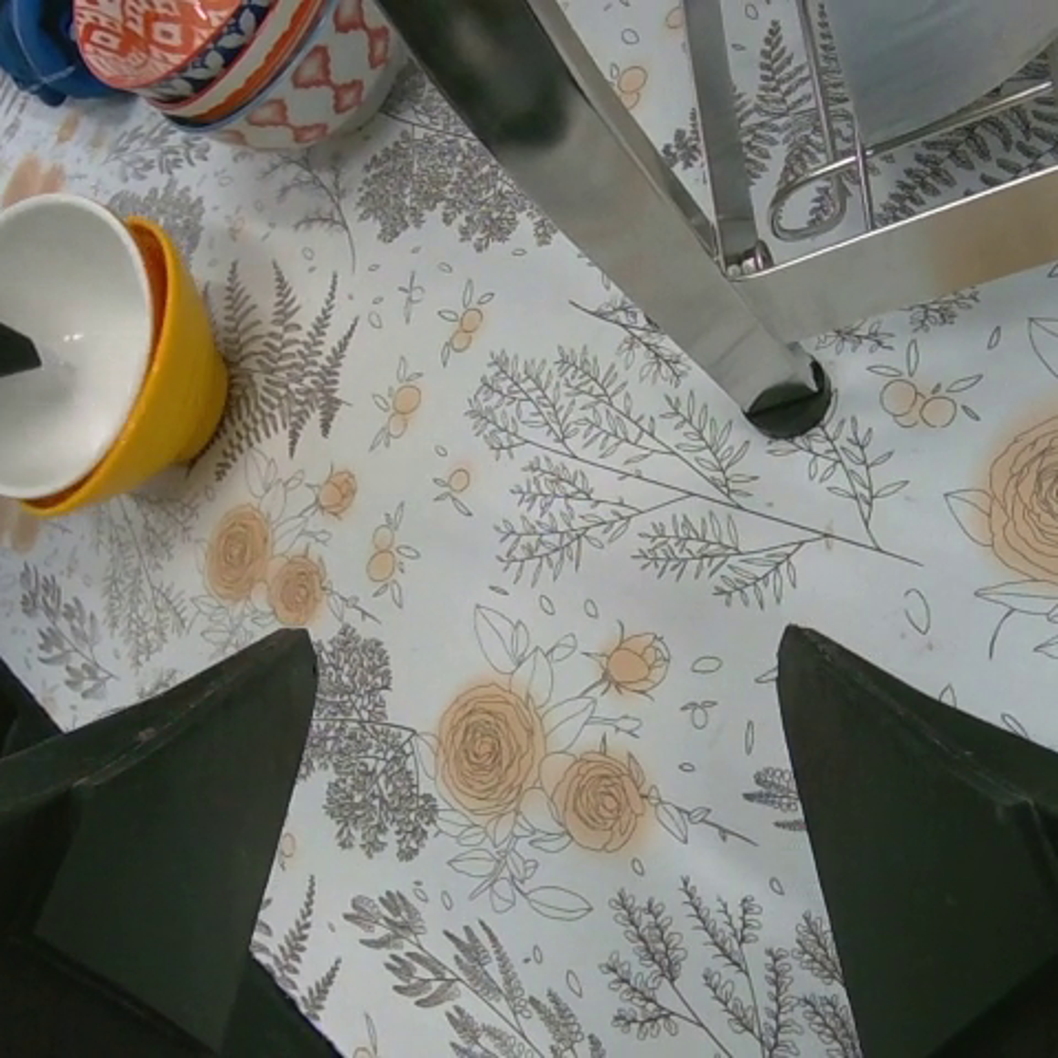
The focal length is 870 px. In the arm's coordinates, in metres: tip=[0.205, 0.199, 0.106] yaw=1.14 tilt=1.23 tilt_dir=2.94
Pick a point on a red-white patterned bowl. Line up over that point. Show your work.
Red-white patterned bowl: pixel (342, 76)
Where the gripper would land: (739, 699)
Offset right in the image ~ -0.118 m
Offset up in the image ~ 0.224 m
Image right, in the arm's axes = (cos(yaw), sin(yaw)) = (cos(1.14), sin(1.14)) = (0.418, 0.909)
Image up, in the arm's axes = (-sin(yaw), cos(yaw)) = (-0.909, 0.418)
Move = offset right * image right + offset up * image up = -0.118 * (0.418, 0.909) + 0.224 * (-0.909, 0.418) = (-0.253, -0.014) m
Target = tip + move = (0.205, 0.199) + (-0.253, -0.014) = (-0.048, 0.185) m
Distance to move = sqrt((-0.253)**2 + (-0.014)**2) = 0.253 m
Already lined up (within 0.02 m)? 0.253 >= 0.02, so no
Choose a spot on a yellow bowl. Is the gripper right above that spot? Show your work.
Yellow bowl: pixel (177, 413)
Where the gripper would land: (739, 699)
Offset right in the image ~ -0.201 m
Offset up in the image ~ 0.114 m
Image right, in the arm's axes = (cos(yaw), sin(yaw)) = (cos(1.14), sin(1.14)) = (0.418, 0.909)
Image up, in the arm's axes = (-sin(yaw), cos(yaw)) = (-0.909, 0.418)
Move = offset right * image right + offset up * image up = -0.201 * (0.418, 0.909) + 0.114 * (-0.909, 0.418) = (-0.188, -0.135) m
Target = tip + move = (0.205, 0.199) + (-0.188, -0.135) = (0.017, 0.064) m
Distance to move = sqrt((-0.188)**2 + (-0.135)**2) = 0.231 m
Lined up (within 0.02 m)? 0.231 >= 0.02, so no
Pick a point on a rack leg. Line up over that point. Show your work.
Rack leg: pixel (510, 60)
Where the gripper would land: (739, 699)
Offset right in the image ~ 0.024 m, after correcting for the viewing angle (in raw pixels, the point is left of the landing spot)
Offset up in the image ~ 0.074 m
Image right, in the arm's axes = (cos(yaw), sin(yaw)) = (cos(1.14), sin(1.14)) = (0.418, 0.909)
Image up, in the arm's axes = (-sin(yaw), cos(yaw)) = (-0.909, 0.418)
Move = offset right * image right + offset up * image up = 0.024 * (0.418, 0.909) + 0.074 * (-0.909, 0.418) = (-0.057, 0.053) m
Target = tip + move = (0.205, 0.199) + (-0.057, 0.053) = (0.148, 0.252) m
Distance to move = sqrt((-0.057)**2 + 0.053**2) = 0.078 m
Already lined up (within 0.02 m)? 0.078 >= 0.02, so no
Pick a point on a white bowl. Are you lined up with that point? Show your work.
White bowl: pixel (54, 270)
Where the gripper would land: (739, 699)
Offset right in the image ~ -0.258 m
Offset up in the image ~ 0.182 m
Image right, in the arm's axes = (cos(yaw), sin(yaw)) = (cos(1.14), sin(1.14)) = (0.418, 0.909)
Image up, in the arm's axes = (-sin(yaw), cos(yaw)) = (-0.909, 0.418)
Move = offset right * image right + offset up * image up = -0.258 * (0.418, 0.909) + 0.182 * (-0.909, 0.418) = (-0.273, -0.158) m
Target = tip + move = (0.205, 0.199) + (-0.273, -0.158) = (-0.068, 0.041) m
Distance to move = sqrt((-0.273)**2 + (-0.158)**2) = 0.315 m
Lined up (within 0.02 m)? 0.315 >= 0.02, so no
